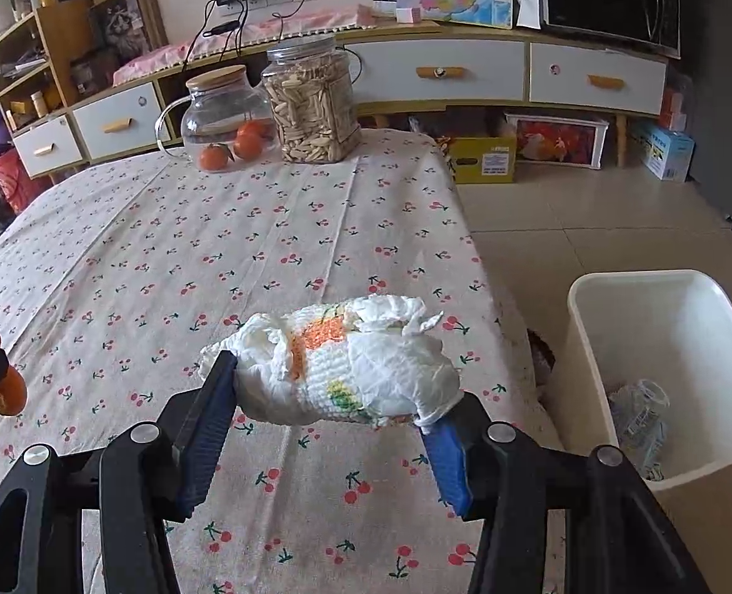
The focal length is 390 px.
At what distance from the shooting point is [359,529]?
0.539 ft

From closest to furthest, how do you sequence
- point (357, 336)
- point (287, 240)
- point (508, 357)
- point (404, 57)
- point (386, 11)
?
1. point (357, 336)
2. point (508, 357)
3. point (287, 240)
4. point (404, 57)
5. point (386, 11)

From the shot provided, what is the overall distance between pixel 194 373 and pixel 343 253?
0.15m

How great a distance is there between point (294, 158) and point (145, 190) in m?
0.21

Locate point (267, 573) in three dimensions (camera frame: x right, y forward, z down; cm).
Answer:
(-4.3, 14.6, 13.5)

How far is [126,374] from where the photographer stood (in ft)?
0.79

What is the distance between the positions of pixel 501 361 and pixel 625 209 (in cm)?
91.4

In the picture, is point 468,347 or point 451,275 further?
point 451,275

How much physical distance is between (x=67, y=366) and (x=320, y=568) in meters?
0.26

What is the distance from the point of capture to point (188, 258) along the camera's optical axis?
0.34 metres

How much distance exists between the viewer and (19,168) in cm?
106.0

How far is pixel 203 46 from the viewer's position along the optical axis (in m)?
0.84

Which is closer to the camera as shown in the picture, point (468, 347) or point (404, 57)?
point (468, 347)

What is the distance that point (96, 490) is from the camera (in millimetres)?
59

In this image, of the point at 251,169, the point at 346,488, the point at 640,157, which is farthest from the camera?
the point at 640,157

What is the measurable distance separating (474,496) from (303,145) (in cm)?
44.1

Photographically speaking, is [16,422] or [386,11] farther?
[386,11]

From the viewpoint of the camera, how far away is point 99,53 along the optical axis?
90.4 cm

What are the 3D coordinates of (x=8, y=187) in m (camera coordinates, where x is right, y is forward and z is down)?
(-1.555, 1.088, -0.450)

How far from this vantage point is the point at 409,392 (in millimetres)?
87

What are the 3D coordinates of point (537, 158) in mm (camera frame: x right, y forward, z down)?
(526, 1028, -402)

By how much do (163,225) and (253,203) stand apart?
109 mm

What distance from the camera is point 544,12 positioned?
671 mm
